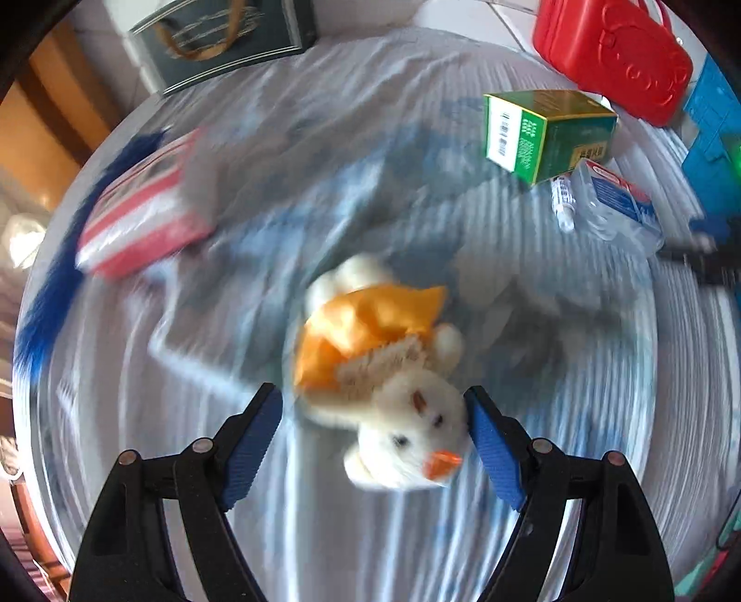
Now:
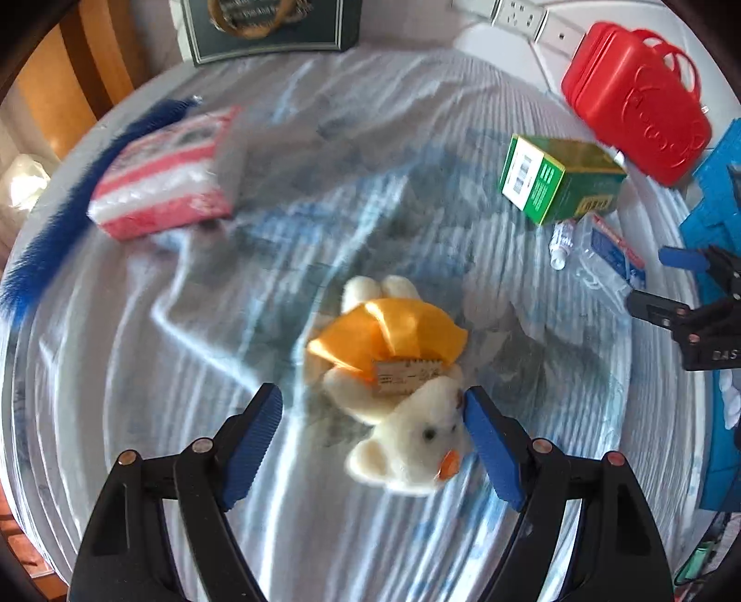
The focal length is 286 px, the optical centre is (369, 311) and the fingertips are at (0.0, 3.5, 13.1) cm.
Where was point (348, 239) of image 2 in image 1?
[326, 237]
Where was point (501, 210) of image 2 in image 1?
[489, 177]
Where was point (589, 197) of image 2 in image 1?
[581, 147]
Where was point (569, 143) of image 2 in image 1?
[549, 94]
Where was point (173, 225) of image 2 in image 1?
[158, 256]
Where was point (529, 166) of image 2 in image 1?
[508, 123]
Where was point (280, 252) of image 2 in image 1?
[263, 263]
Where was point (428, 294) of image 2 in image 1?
[414, 279]
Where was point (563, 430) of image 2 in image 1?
[591, 404]
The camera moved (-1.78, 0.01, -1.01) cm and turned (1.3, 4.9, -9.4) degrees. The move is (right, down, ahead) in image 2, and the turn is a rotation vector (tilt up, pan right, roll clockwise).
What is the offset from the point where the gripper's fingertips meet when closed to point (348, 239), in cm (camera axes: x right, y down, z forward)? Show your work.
In image 1: (326, 237)
Lens distortion: small
With the camera's turn undone = (326, 237) rotated by (-1.3, -4.9, 9.4) degrees = (313, 235)
Shift in x = 313 - 348 = -35 px
Pixels from centre = 313 - 369 = -56 px
Depth = (focal length × move right - pixels from centre × move ahead) / shift = (286 × (-1.78) - (-56) × (-1.01)) / (-35) = (-509.08 - 56.56) / (-35) = -565.64 / (-35) = 16.2 cm
Right of the camera = (x - centre x) × depth / focal length = (348 - 369) × 16.2 / 286 = -1.2 cm
Down from the camera = (y - centre y) × depth / focal length = (239 - 311) × 16.2 / 286 = -4.1 cm
Offset = (right, down, depth) - fingertips = (-1.2, -4.1, 16.2) - (0.0, 3.5, 13.1) = (-1.2, -7.6, 3.1) cm
Would the fingertips close on that exact spot? no
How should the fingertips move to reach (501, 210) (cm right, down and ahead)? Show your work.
In image 1: (489, 177)
Lens distortion: too large to triangulate
Estimated depth ≈ 19.1 cm
Right of the camera ≈ 10.0 cm
Down from the camera ≈ -7.6 cm
Offset = (right, down, depth) - fingertips = (10.0, -7.6, 19.1) - (0.0, 3.5, 13.1) = (10.0, -11.1, 6.0) cm
Would the fingertips close on that exact spot? no
